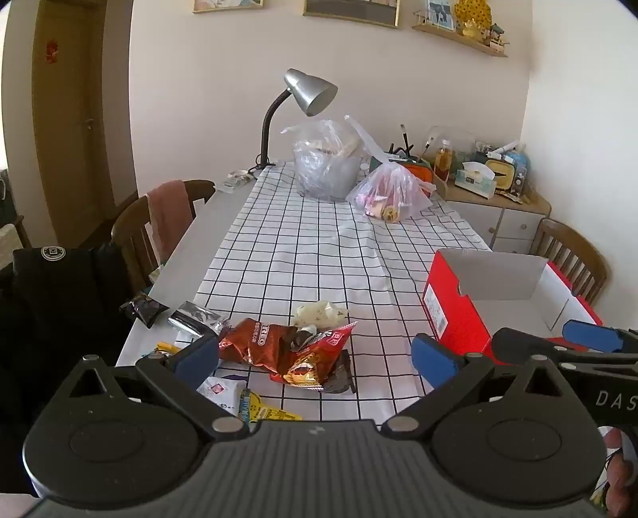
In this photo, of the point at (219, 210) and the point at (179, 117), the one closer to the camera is the point at (219, 210).
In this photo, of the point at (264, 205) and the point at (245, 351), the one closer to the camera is the point at (245, 351).
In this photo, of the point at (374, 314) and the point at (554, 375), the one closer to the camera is the point at (554, 375).
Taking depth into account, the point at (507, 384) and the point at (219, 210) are 82 centimetres apart.
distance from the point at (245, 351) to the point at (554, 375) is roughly 33 centimetres
